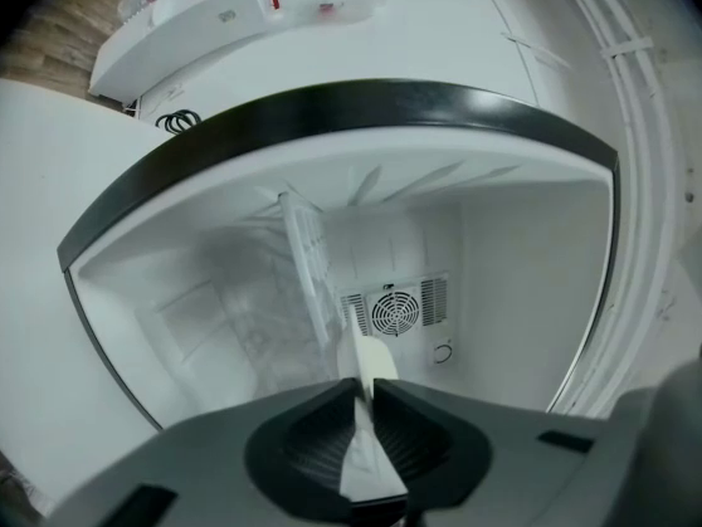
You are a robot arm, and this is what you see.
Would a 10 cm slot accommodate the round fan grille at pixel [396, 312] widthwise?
yes

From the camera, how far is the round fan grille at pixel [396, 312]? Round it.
0.30 m

